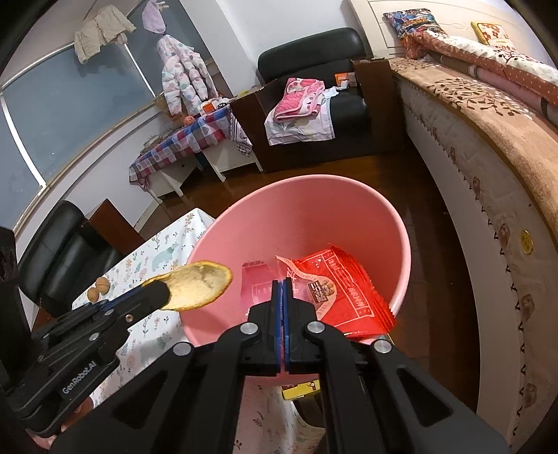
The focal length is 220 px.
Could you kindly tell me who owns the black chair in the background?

The photo can't show its owner.

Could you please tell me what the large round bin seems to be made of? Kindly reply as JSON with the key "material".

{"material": "plastic"}

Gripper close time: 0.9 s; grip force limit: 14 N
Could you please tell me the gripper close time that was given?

0.9 s

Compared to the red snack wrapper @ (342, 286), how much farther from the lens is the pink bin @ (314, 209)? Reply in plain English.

Something like 140 millimeters.

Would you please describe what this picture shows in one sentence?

A black robotic gripper holds a yellowish oval item beside a pink bin with a red wrapper inside, in a room with black chairs, hanging clothes and a bed-like surface.

